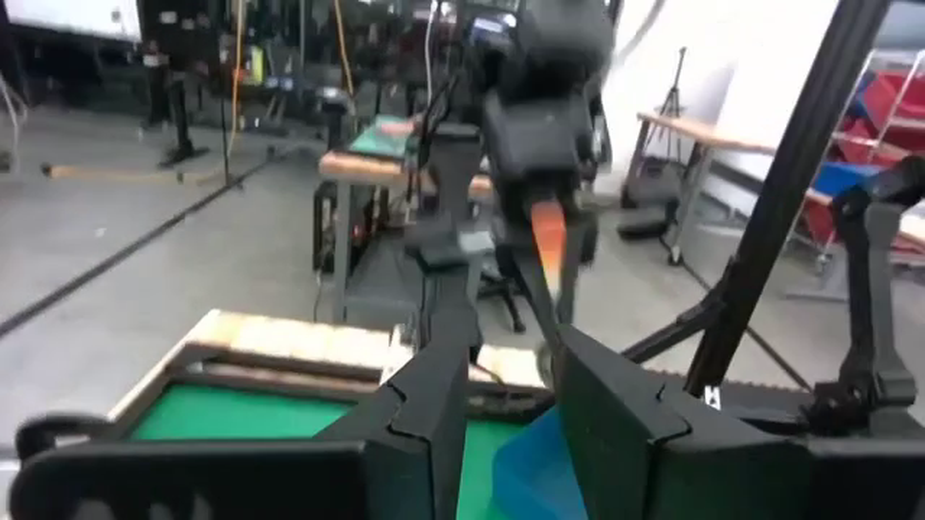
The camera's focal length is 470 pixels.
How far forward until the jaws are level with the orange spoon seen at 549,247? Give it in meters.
0.198 meters
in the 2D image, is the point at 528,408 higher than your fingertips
no
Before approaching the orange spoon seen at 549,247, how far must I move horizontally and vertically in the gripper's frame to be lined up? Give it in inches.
1.7 inches to the right; 1.6 inches down
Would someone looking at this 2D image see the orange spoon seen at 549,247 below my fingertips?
no
